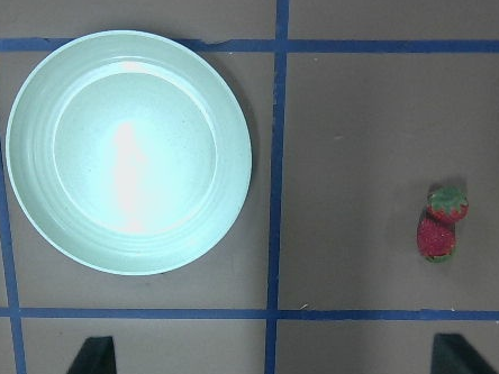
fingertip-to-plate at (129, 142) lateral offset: 0.11 m to the left.
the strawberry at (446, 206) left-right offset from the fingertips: 0.16 m to the right.
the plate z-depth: 0.44 m.
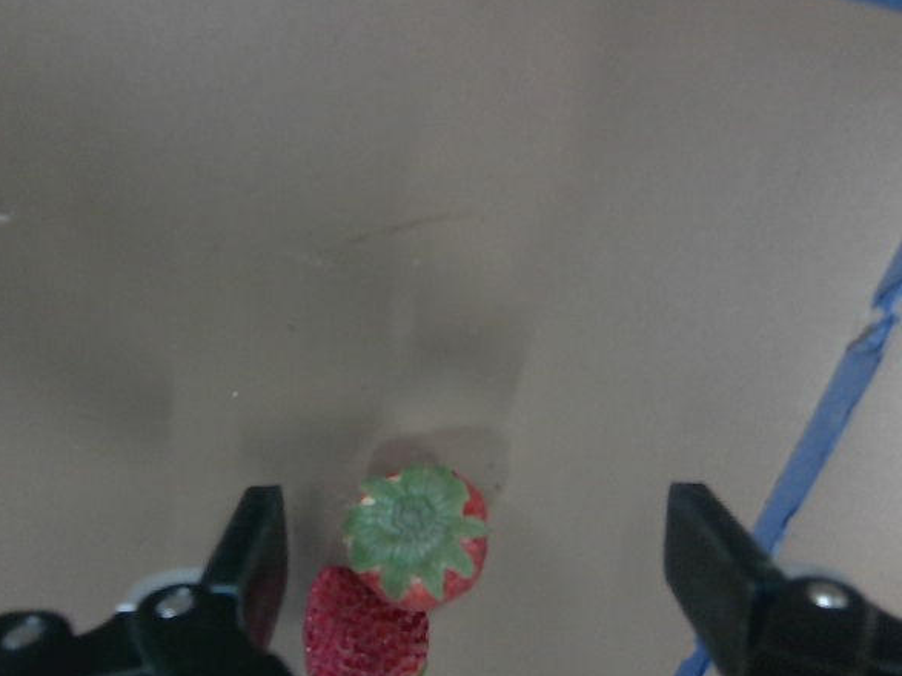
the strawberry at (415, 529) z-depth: 0.15 m.
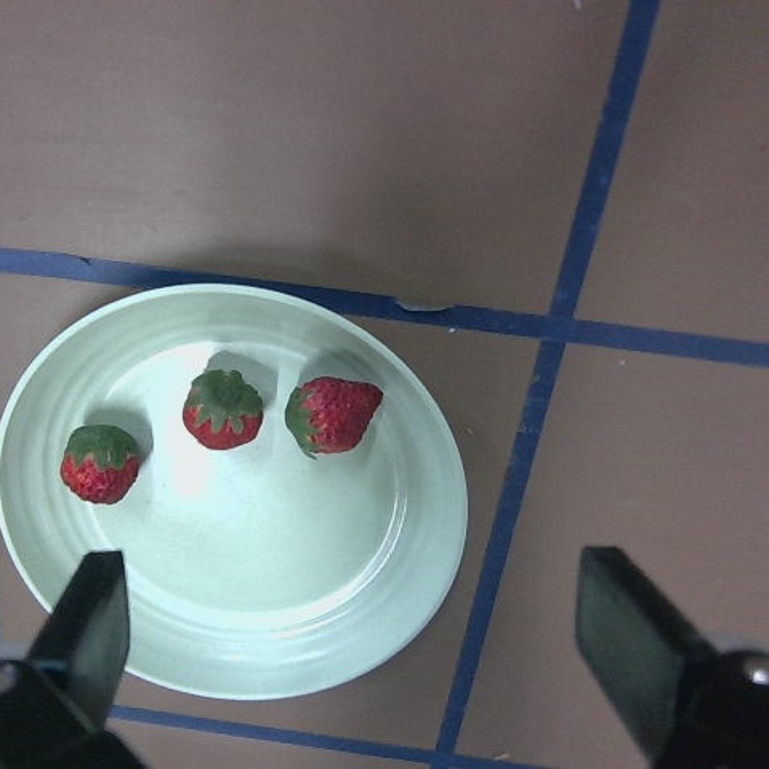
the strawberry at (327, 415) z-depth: 0.28 m.
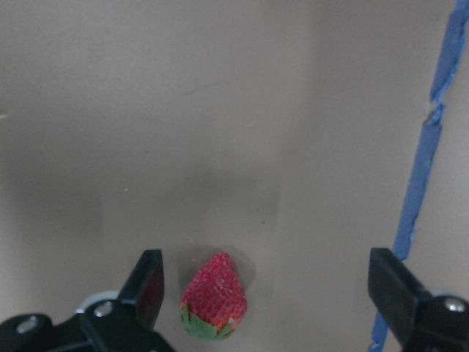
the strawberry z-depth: 0.15 m.
